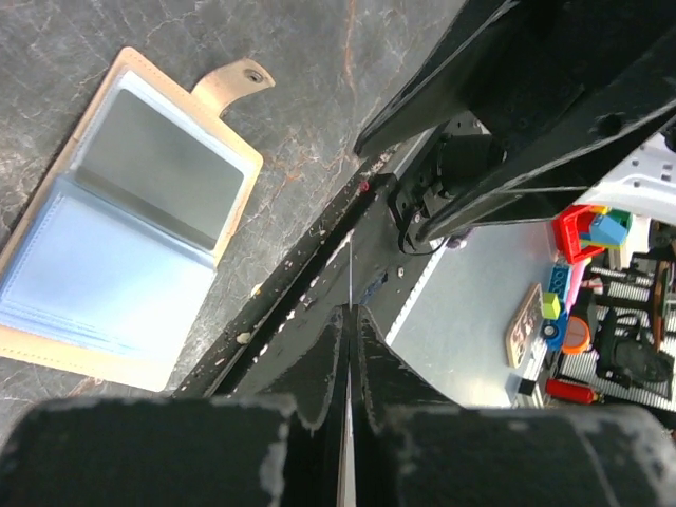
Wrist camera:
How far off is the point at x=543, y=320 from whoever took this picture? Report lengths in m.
0.810 metres.
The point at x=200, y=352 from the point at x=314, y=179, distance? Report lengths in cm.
Around 15.0 centimetres.
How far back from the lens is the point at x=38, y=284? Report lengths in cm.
That's 20.9 centimetres.
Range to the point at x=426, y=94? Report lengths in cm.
Maybe 19.4 centimetres.
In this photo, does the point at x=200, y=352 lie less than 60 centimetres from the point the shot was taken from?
Yep
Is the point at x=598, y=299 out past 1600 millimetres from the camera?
Yep
